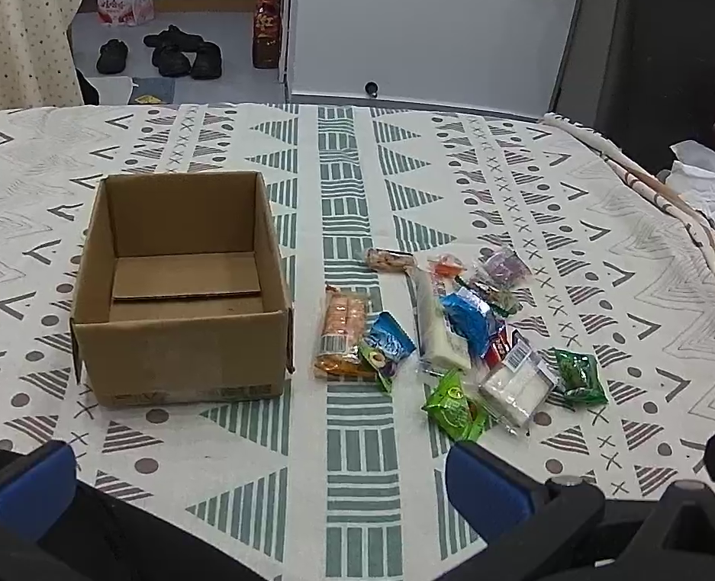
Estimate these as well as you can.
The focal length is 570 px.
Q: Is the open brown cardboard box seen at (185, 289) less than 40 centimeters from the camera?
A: No
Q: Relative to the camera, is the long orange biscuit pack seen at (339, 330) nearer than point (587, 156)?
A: Yes
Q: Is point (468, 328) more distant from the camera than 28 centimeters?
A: Yes
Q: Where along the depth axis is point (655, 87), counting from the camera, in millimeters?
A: 804
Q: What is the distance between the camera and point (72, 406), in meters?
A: 0.404
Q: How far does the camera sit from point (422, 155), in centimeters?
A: 76.7
